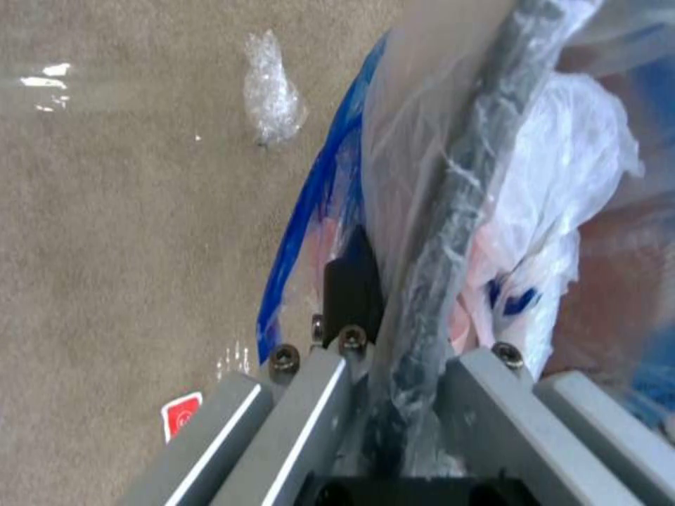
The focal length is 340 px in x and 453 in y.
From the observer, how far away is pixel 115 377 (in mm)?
421

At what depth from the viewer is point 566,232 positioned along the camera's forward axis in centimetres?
19.1

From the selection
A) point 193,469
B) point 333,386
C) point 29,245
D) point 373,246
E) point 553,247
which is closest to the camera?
point 193,469

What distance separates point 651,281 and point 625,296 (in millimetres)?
14

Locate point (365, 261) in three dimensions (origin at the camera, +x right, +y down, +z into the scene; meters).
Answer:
(0.011, 0.003, 0.138)

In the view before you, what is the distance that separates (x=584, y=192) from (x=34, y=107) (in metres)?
0.55

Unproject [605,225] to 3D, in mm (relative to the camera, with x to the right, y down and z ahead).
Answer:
(161, -12, 204)

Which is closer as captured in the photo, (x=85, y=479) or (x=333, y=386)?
(x=333, y=386)

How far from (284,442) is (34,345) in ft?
1.55

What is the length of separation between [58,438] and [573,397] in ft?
1.71

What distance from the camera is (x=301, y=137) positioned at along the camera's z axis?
0.50 metres

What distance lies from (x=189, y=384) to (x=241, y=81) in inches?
12.41

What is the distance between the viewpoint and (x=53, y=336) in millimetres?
403

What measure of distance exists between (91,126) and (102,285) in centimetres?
14.8

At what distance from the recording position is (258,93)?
430 millimetres

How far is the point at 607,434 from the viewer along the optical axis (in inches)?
2.81

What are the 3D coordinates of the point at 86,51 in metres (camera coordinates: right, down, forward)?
(-0.309, -0.187, 0.420)

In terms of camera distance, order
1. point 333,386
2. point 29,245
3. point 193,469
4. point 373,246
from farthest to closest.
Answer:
point 29,245 → point 373,246 → point 333,386 → point 193,469

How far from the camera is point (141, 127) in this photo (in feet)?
1.44

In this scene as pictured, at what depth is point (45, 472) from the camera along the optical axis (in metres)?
0.40

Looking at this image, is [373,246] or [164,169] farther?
[164,169]

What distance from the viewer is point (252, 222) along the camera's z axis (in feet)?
1.57

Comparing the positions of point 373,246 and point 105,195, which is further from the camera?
point 105,195
